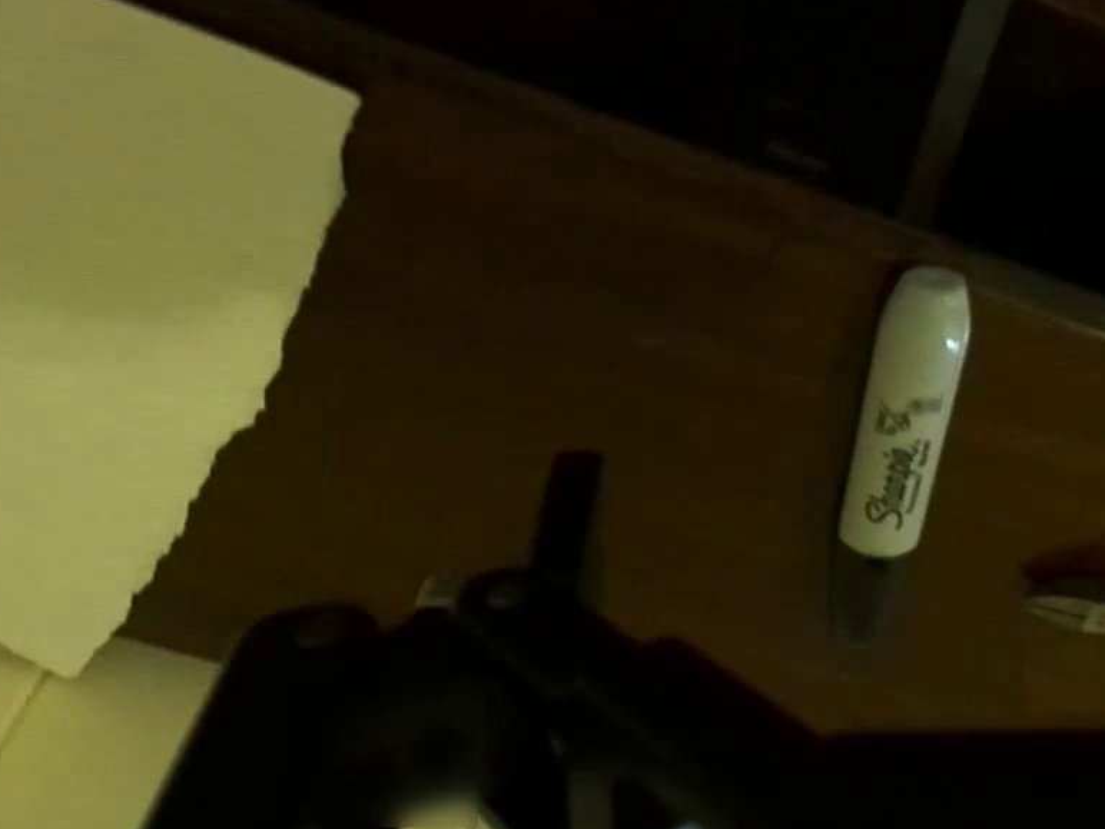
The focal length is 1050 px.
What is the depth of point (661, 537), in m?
0.30
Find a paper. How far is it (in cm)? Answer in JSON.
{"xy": [55, 166], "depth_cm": 23.6}
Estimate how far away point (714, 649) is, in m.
0.34
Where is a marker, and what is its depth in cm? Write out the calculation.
Pixel: (921, 345)
Edges: (854, 446), (938, 464)
Apparent size = √((938 − 854)² + (464 − 446)²) = 86 px
True size ≈ 2.0 cm
Distance from the camera = focal length × true size ÷ apparent size = 1050 × 2.0 ÷ 86 = 24.4 cm
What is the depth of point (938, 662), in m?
0.33
